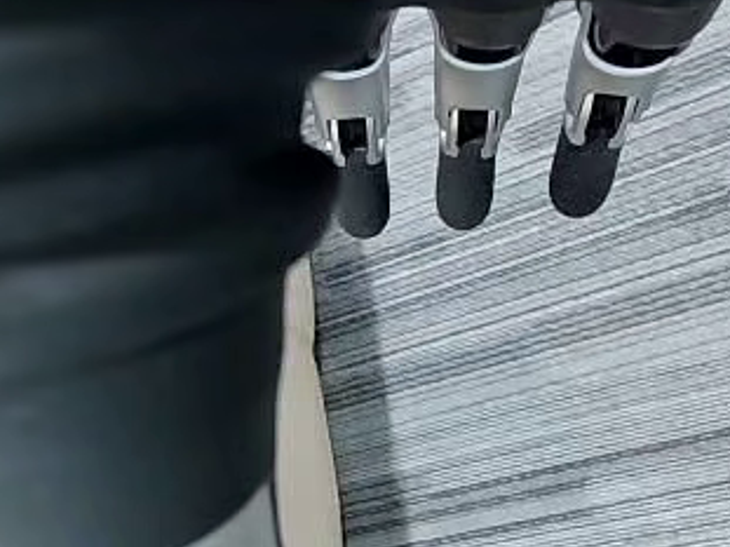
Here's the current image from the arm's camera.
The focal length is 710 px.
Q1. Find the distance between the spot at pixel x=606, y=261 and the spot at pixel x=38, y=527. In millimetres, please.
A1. 576 millimetres

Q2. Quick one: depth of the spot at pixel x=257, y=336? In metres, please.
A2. 0.064 metres

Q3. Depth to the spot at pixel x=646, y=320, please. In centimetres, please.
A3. 56.1 centimetres

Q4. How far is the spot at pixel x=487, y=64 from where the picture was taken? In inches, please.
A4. 5.7 inches

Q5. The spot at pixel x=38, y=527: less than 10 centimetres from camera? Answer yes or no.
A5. yes

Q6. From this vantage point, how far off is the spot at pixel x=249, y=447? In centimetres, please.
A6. 6.7 centimetres

